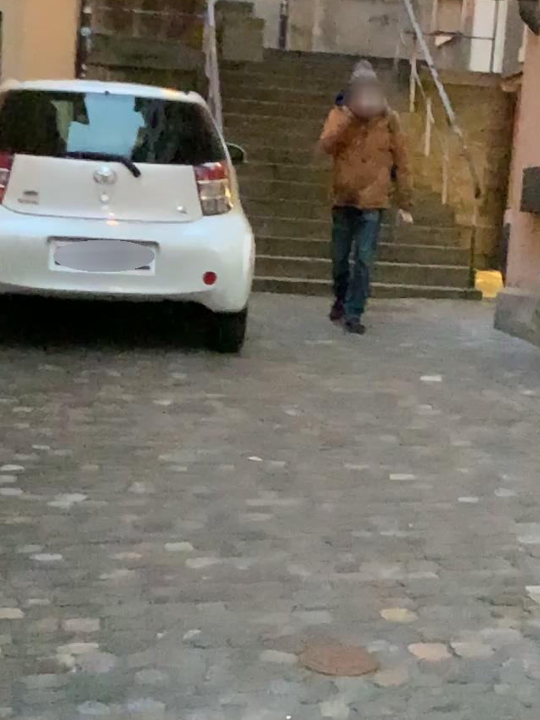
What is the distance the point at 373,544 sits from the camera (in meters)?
4.16

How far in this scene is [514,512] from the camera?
4561 mm

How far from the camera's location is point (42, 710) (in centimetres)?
289

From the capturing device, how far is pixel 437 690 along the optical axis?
3084 mm

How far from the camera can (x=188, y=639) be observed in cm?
333
